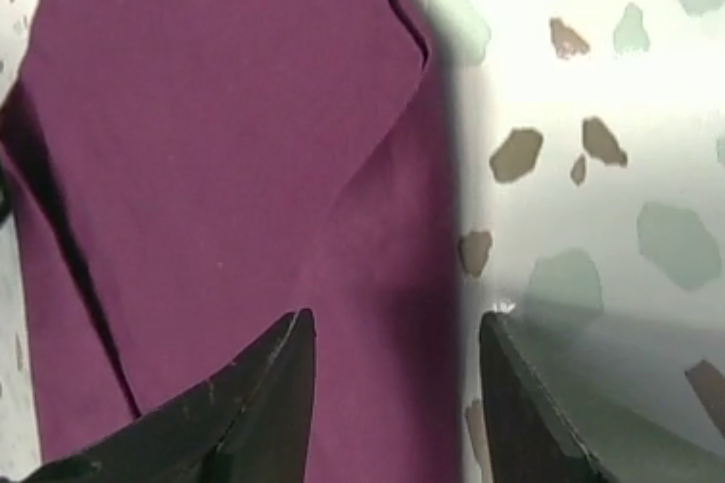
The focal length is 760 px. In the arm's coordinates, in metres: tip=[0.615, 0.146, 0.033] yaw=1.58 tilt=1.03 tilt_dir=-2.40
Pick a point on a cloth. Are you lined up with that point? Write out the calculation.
Cloth: pixel (225, 142)
Spot straight below the gripper: (435, 316)
Error right in the image ≈ -0.089 m
Error up in the image ≈ 0.031 m
Image right, in the arm's axes = (cos(yaw), sin(yaw)) = (cos(1.58), sin(1.58)) = (-0.009, 1.000)
Image up, in the arm's axes = (-sin(yaw), cos(yaw)) = (-1.000, -0.009)
Move = error right · image right + error up · image up = -0.089 · (-0.009, 1.000) + 0.031 · (-1.000, -0.009) = (-0.030, -0.089) m
Goal = tip + move = (0.615, 0.146) + (-0.030, -0.089) = (0.585, 0.057) m
Distance to move = √((-0.030)² + (-0.089)²) = 0.094 m
Lined up (within 0.02 m)? 0.094 ≥ 0.02, so no
